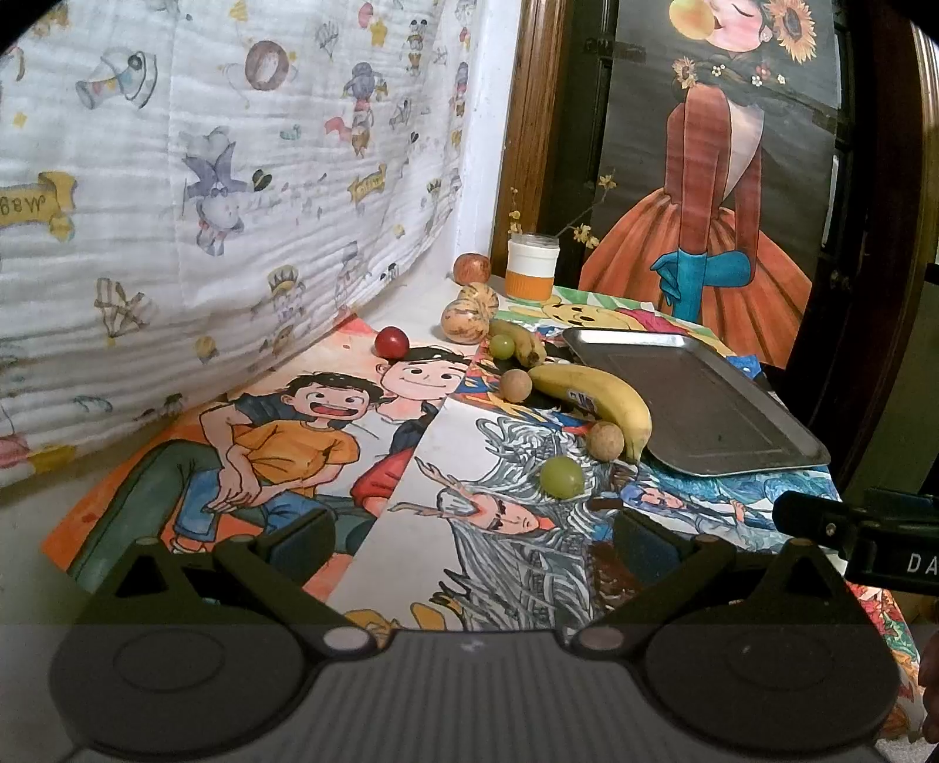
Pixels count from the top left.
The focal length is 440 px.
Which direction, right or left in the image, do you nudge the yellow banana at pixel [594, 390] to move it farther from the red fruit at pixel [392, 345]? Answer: right
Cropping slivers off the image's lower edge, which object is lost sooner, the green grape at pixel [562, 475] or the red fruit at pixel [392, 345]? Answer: the green grape
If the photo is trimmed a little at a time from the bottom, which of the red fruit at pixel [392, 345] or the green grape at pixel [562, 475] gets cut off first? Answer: the green grape
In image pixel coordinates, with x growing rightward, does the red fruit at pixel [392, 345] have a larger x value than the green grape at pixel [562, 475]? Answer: no
